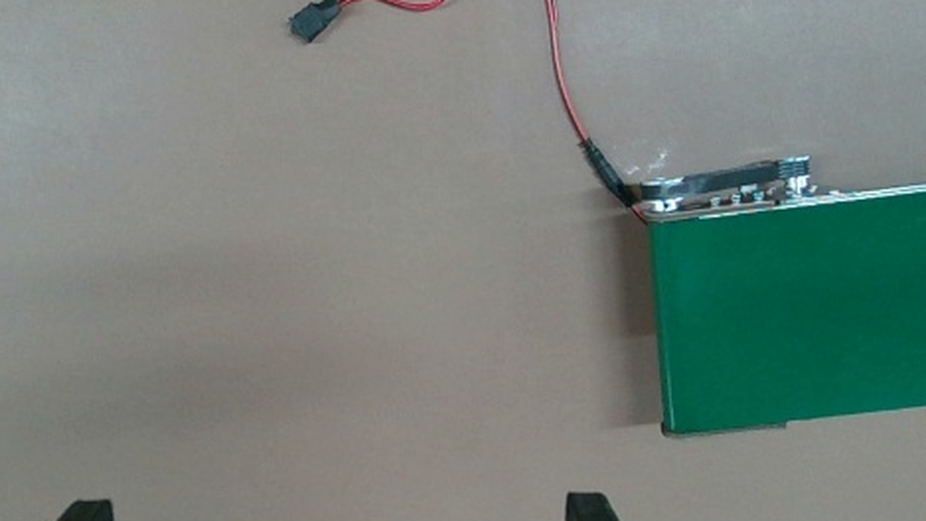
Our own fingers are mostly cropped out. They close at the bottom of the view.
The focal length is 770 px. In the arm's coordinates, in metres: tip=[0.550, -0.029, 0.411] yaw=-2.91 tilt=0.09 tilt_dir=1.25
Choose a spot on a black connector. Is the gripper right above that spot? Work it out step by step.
Black connector: at (314, 18)
Going straight down, the gripper lands at: (407, 215)
Gap right in the image ~ -0.064 m
Gap up in the image ~ 0.144 m
Image right, in the arm's axes = (cos(yaw), sin(yaw)) = (cos(-2.91), sin(-2.91)) = (-0.973, -0.230)
Image up, in the arm's axes = (-sin(yaw), cos(yaw)) = (0.230, -0.973)
Move = gap right * image right + gap up * image up = -0.064 * (-0.973, -0.230) + 0.144 * (0.230, -0.973) = (0.095, -0.125) m
New position = tip + move = (0.550, -0.029) + (0.095, -0.125) = (0.645, -0.154) m
Length of the move = sqrt(0.095**2 + (-0.125)**2) = 0.157 m
Lined up (within 0.02 m)? 0.157 >= 0.02, so no
